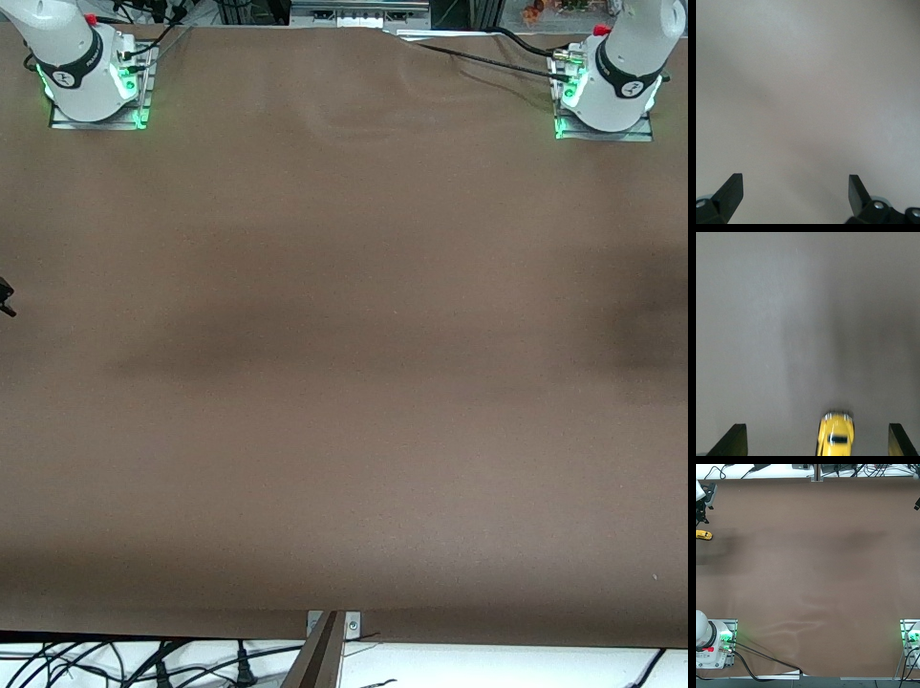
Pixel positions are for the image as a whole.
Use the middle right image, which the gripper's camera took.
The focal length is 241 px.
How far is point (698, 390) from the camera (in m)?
0.302
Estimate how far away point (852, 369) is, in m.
0.315
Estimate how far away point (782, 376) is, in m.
0.309
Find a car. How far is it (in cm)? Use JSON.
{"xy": [835, 446], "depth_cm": 29.1}
